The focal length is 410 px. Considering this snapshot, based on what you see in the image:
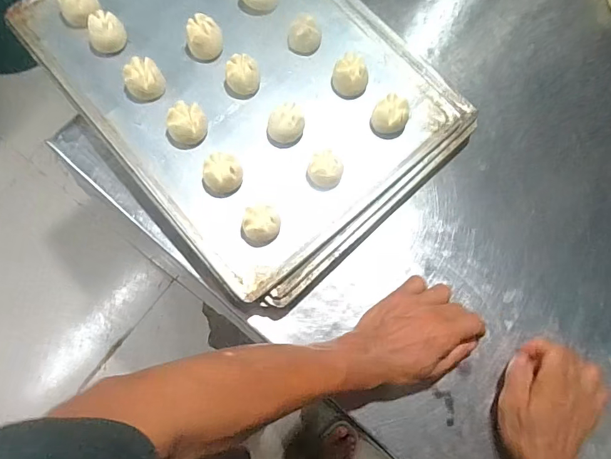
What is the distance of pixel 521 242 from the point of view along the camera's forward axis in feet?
1.622

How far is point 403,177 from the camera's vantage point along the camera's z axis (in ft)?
1.537

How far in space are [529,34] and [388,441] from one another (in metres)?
0.551

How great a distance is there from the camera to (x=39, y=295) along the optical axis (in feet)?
4.036

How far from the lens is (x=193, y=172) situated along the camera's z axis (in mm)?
457

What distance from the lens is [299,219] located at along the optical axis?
17.82 inches

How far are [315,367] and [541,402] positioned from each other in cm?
23.0

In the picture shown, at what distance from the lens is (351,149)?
476mm

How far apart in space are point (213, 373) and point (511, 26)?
1.899ft

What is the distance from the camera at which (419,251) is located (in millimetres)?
494

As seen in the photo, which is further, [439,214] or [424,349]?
[439,214]

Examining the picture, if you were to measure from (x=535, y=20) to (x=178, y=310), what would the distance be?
107.3cm

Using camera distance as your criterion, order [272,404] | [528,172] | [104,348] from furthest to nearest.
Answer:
[104,348]
[528,172]
[272,404]

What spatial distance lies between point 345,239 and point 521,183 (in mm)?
243

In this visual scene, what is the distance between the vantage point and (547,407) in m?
0.396

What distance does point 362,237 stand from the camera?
0.470m

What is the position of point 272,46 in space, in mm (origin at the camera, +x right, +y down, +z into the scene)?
(-41, -223, 499)

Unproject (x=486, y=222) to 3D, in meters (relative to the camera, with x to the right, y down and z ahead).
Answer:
(0.219, -0.009, 0.498)

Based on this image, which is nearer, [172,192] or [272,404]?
[272,404]

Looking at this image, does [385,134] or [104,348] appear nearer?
[385,134]

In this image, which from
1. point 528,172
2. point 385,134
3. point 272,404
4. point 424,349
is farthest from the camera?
point 528,172

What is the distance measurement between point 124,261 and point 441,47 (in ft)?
3.515

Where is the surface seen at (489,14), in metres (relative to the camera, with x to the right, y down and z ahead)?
(0.251, -0.293, 0.562)
